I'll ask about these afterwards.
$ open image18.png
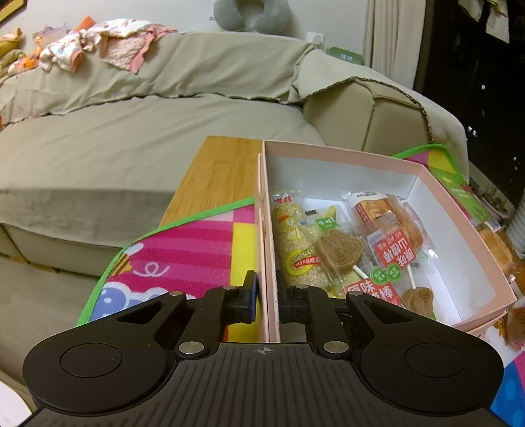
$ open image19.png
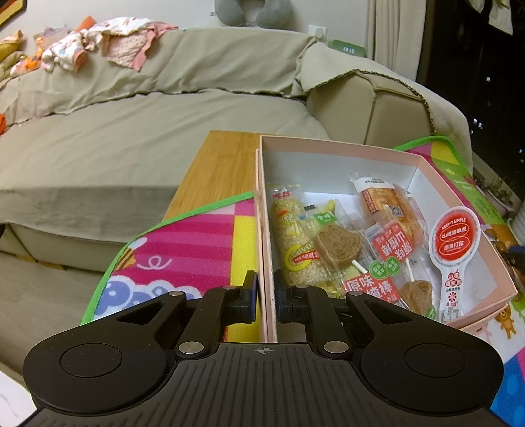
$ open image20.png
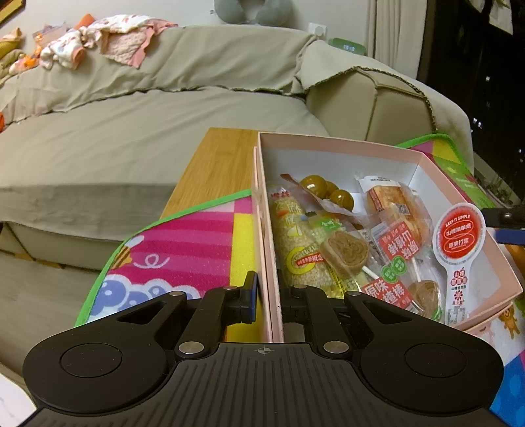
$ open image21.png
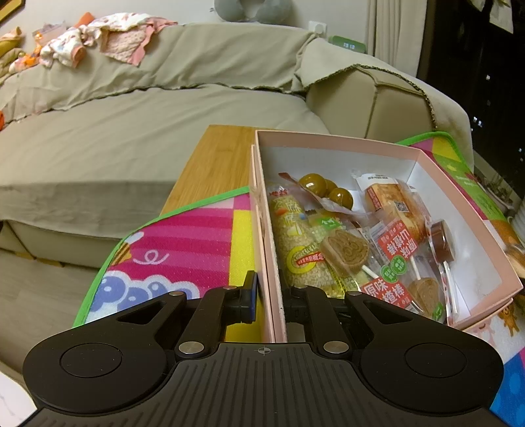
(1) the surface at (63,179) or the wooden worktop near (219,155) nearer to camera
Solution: the wooden worktop near (219,155)
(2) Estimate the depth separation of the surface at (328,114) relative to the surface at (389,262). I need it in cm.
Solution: 44.2 centimetres
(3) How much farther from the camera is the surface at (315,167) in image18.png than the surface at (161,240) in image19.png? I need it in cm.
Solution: 3.5 centimetres
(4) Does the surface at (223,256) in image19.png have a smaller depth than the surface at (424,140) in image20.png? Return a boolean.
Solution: true
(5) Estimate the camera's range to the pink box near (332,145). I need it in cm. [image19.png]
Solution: 22.6 centimetres
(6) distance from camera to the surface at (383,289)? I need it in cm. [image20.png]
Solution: 14.4 centimetres
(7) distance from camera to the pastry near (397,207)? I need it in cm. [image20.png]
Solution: 19.9 centimetres
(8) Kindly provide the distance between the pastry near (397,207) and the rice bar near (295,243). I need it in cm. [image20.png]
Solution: 10.5 centimetres
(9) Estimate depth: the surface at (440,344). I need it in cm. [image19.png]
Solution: 5.0 centimetres
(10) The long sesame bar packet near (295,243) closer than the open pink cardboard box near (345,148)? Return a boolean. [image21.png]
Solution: true
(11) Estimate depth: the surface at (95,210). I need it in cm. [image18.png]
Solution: 44.6 centimetres
